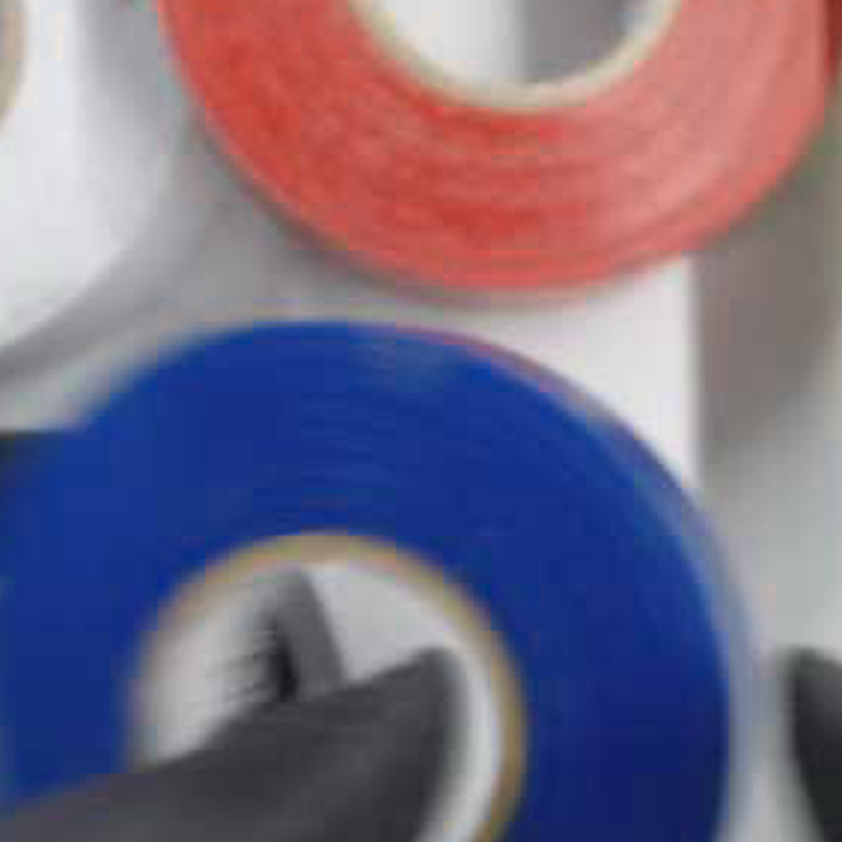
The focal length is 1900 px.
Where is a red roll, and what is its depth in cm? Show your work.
Pixel: (629, 162)
Opposite edges: (200, 104), (828, 104)
Span in the image = 828 - 200 = 628 px
Physical span: about 6.5 cm
Distance = focal length * physical span / span in the image = 1900 * 6.5 / 628 = 19.7 cm
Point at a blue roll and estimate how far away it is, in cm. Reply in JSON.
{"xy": [608, 825], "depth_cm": 14.6}
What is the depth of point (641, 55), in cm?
19.5
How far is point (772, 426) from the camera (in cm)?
22.2
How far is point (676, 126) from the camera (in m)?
0.196
